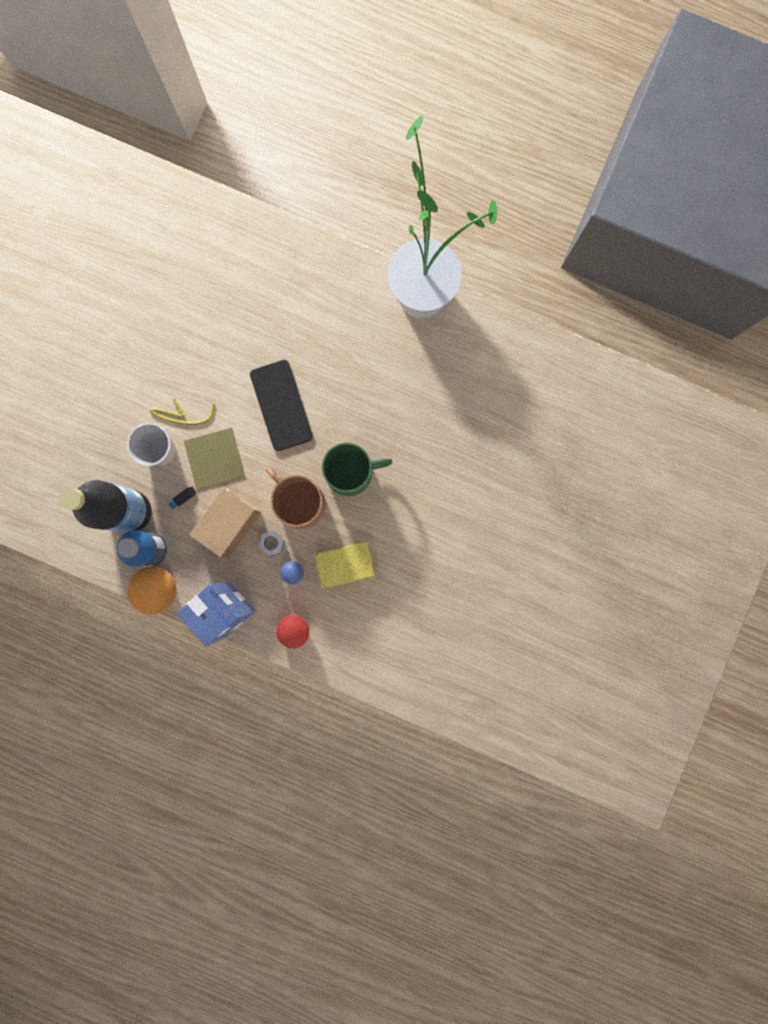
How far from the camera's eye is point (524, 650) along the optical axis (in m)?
1.552

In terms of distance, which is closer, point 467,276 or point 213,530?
point 213,530

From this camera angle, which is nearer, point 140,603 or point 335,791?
point 140,603

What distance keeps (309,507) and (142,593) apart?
316 mm

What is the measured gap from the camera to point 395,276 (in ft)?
4.856

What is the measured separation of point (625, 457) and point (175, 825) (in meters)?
1.648

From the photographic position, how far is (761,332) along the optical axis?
2545 millimetres

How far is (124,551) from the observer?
4.662ft

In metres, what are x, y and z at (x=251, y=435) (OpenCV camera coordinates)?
(-0.233, -0.135, 1.575)

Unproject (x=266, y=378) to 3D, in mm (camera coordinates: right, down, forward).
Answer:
(-207, -235, 1572)

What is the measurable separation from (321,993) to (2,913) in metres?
0.901

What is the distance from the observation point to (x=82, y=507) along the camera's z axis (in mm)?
1290

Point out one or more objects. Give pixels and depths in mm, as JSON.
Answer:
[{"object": "mug", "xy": [349, 468], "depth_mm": 1567}, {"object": "bottle", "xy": [107, 506], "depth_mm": 1354}]

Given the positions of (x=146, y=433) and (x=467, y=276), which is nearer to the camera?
(x=146, y=433)

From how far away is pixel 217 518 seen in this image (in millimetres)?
1482

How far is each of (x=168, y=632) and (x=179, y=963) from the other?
900mm

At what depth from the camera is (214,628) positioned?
53.76 inches

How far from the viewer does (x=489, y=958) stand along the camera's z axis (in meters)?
2.443
